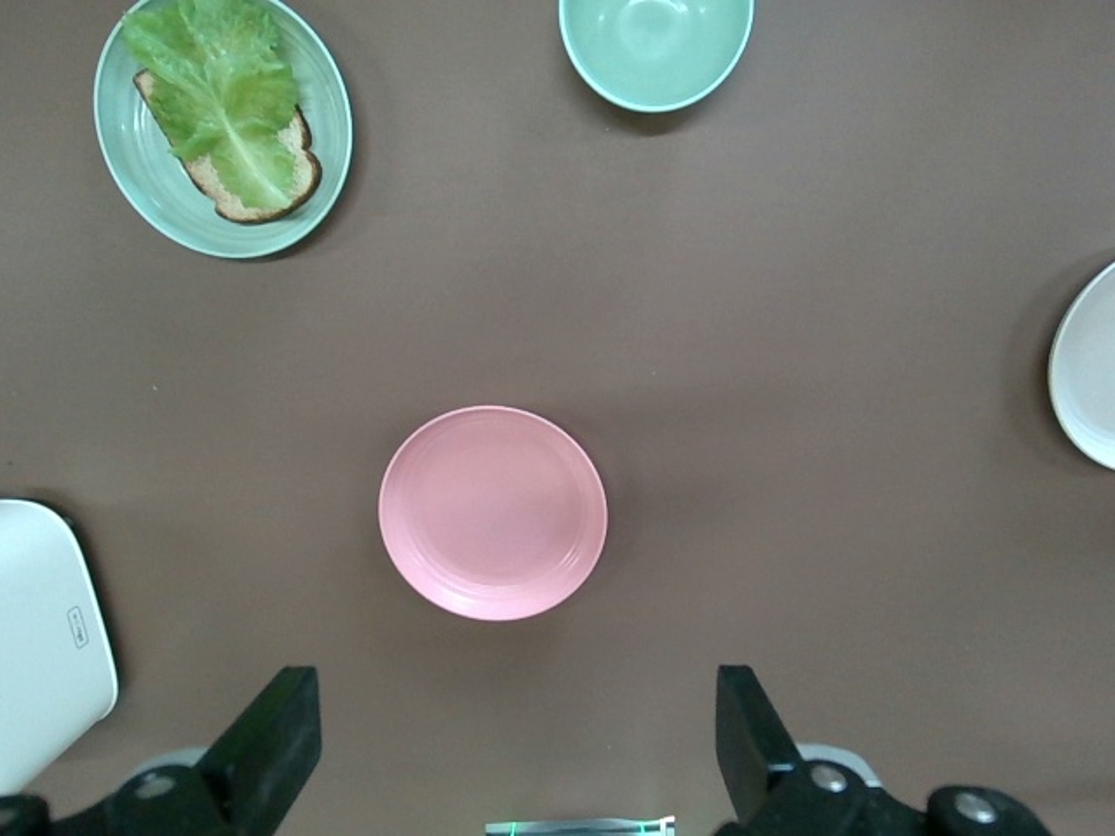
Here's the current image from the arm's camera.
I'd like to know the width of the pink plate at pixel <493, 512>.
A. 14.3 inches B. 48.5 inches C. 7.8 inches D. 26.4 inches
C
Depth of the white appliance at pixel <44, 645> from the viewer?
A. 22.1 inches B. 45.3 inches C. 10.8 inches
A
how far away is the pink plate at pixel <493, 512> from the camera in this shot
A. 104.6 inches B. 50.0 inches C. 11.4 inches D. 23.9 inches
D
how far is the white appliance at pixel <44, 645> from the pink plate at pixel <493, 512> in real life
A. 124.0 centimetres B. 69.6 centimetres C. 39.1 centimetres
C
